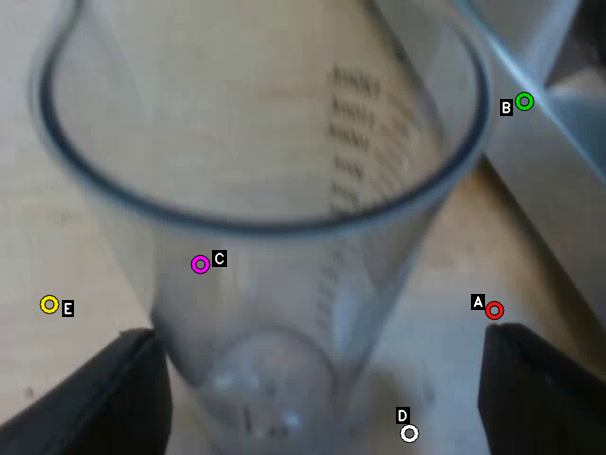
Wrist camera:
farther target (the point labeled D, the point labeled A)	point labeled A
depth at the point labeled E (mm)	172
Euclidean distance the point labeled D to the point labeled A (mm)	49
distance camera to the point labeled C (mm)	178
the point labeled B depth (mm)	168
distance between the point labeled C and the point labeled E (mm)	45
